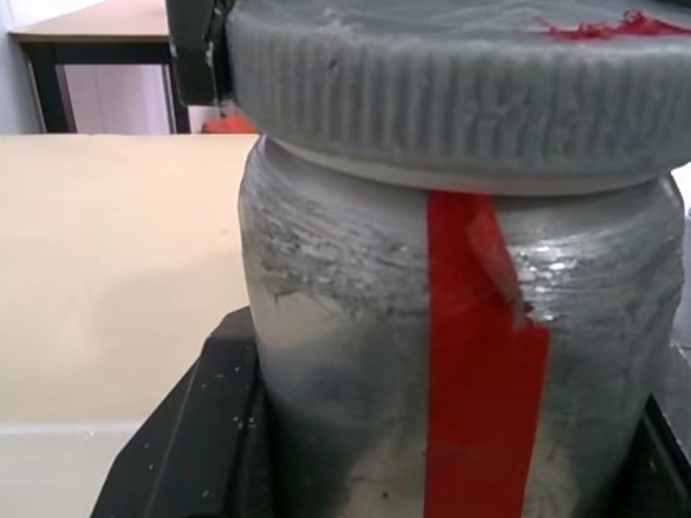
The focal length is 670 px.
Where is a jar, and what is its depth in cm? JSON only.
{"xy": [460, 428], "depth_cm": 5.9}
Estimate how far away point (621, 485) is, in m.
0.070
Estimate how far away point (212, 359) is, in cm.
7.3
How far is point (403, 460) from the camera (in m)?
0.062
